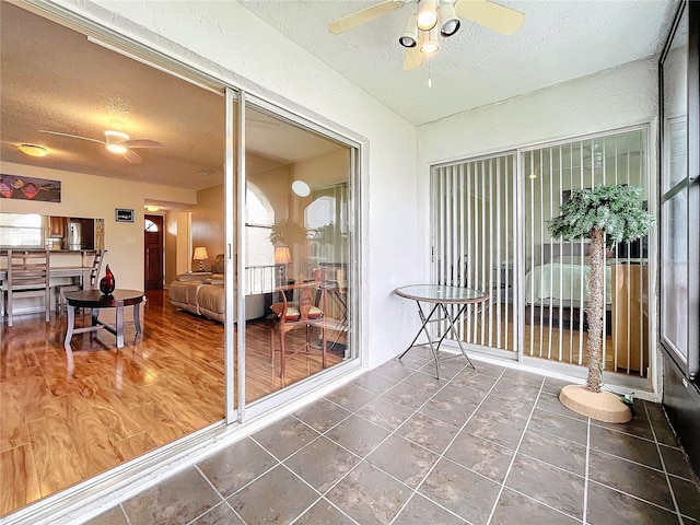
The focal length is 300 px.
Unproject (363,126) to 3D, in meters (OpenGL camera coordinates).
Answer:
(0.13, 1.27, -2.79)

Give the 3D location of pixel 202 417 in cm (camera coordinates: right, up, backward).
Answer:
(-100, -106, -204)

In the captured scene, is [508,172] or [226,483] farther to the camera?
[508,172]

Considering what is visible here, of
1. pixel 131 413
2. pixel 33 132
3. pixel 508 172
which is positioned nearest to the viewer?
pixel 131 413

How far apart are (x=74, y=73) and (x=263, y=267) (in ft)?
8.12

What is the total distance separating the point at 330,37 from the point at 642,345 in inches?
133

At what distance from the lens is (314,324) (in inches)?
105

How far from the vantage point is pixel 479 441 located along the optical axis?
1785 mm

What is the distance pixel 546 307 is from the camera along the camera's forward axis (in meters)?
2.85

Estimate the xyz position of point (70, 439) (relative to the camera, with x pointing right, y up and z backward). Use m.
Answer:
(-1.66, -1.05, -1.78)

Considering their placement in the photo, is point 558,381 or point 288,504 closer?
point 288,504

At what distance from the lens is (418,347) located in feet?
11.5

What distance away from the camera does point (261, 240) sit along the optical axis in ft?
6.93

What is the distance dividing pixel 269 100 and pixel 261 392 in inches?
79.6

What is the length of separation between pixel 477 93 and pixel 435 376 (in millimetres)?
2655

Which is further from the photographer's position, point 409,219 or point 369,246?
point 409,219

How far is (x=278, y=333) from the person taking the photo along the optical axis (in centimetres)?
241

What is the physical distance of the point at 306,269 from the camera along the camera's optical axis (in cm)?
253

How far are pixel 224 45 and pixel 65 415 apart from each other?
8.58 ft

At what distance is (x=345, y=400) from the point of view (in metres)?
2.28

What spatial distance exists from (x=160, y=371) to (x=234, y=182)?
2.06 m

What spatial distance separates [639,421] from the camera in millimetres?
2000

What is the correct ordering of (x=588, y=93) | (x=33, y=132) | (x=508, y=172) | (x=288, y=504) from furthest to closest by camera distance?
(x=33, y=132) → (x=508, y=172) → (x=588, y=93) → (x=288, y=504)
